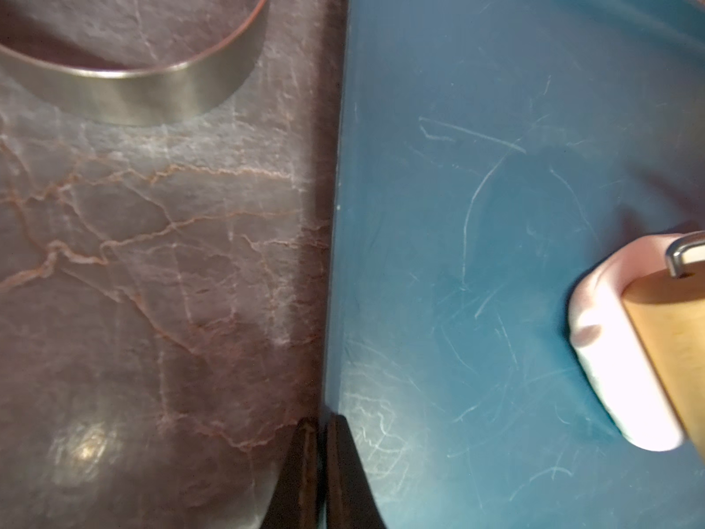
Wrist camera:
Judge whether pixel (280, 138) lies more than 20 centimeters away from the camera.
no
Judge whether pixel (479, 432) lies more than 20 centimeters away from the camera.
no
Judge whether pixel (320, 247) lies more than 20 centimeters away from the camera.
no
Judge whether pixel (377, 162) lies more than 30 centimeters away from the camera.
no
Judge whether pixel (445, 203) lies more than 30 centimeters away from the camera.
no
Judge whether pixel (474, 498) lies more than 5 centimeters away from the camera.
yes
